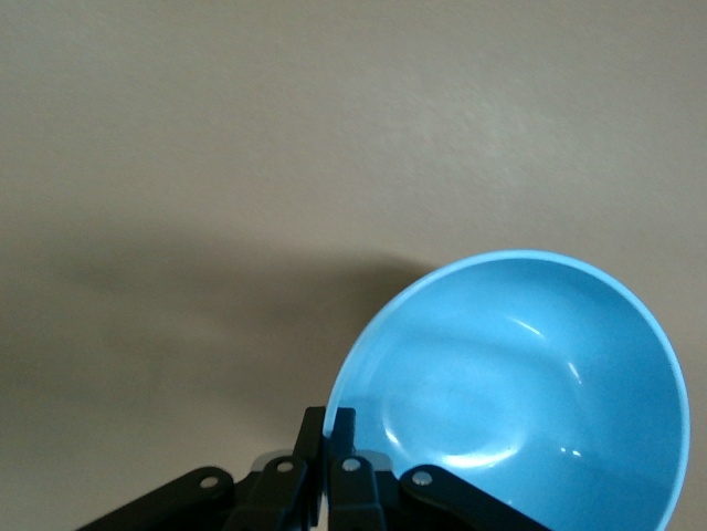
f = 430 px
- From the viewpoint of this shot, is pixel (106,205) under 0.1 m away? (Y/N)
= N
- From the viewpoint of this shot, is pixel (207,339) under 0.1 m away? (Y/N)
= N
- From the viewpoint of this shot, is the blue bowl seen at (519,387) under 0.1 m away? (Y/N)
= N
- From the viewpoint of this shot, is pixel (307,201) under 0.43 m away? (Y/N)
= Y
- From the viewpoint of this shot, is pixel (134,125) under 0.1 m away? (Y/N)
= N
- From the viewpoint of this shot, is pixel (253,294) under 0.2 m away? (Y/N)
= N
